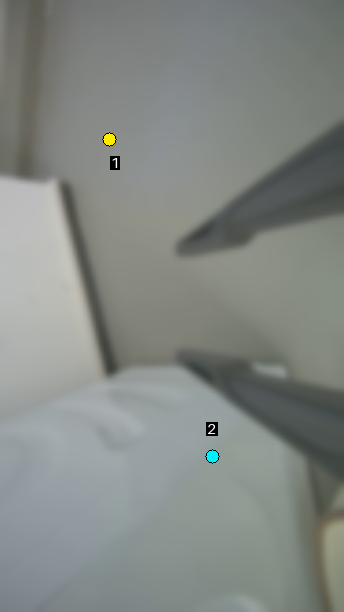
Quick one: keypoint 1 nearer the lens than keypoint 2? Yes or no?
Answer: No
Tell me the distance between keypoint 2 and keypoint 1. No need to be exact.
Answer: 804 mm
